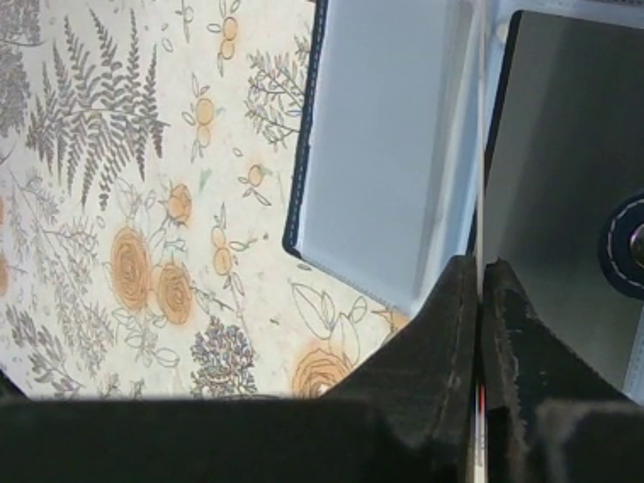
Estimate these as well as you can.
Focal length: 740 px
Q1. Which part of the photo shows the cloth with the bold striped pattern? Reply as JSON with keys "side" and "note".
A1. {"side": "left", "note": "The cloth is not striped; it has a printed pattern of plants and orange flowers."}

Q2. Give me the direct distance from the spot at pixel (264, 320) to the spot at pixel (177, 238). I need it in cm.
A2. 6.7

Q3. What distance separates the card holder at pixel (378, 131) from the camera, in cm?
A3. 21.8

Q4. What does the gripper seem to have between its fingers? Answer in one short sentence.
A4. It seems to be holding something thin and pale, seen edge-on.

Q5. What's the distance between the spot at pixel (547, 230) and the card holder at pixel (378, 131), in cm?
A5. 6.5

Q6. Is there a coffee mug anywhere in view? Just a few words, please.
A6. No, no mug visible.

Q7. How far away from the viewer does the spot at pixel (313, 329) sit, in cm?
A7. 26.9

